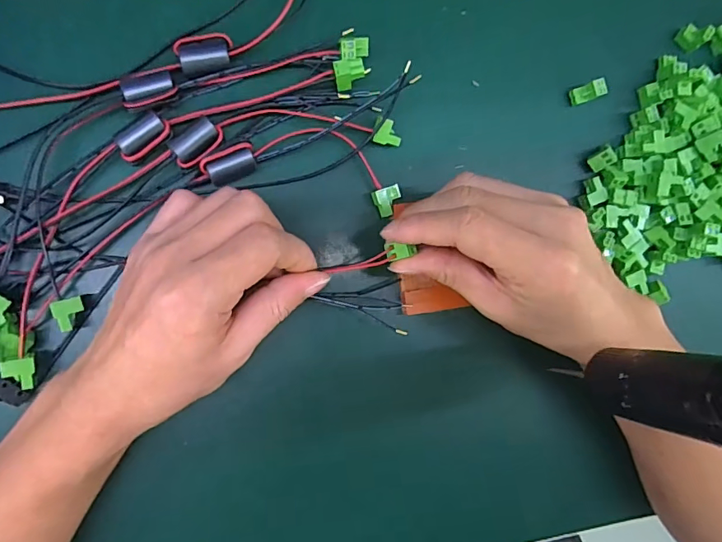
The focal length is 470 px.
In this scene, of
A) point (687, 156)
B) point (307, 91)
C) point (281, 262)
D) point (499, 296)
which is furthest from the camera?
point (687, 156)

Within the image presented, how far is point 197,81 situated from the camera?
280 mm

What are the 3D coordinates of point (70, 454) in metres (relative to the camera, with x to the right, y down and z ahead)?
(-0.140, 0.088, 0.221)

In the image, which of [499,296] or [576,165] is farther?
[576,165]

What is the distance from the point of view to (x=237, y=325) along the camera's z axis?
0.245 m

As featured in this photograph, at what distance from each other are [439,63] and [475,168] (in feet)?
0.245

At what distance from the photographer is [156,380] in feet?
0.728

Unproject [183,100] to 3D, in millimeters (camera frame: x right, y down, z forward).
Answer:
(-108, -103, 281)

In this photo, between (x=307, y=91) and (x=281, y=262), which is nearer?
(x=281, y=262)

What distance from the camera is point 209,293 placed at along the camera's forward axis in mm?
209

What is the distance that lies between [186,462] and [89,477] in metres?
0.065

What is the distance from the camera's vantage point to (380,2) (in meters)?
0.309

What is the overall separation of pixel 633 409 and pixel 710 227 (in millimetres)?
188

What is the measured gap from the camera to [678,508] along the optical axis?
0.309 metres

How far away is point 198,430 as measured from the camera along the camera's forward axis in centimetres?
29.1

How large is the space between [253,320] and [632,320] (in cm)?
21.5

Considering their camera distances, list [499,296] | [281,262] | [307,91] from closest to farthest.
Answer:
1. [281,262]
2. [499,296]
3. [307,91]

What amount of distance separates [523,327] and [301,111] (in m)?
0.188

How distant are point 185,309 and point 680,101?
35.3 cm

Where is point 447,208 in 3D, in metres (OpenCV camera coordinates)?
(0.044, -0.032, 0.245)

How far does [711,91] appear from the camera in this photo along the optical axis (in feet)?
1.130

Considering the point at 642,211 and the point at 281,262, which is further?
the point at 642,211

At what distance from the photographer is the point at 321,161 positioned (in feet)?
0.983
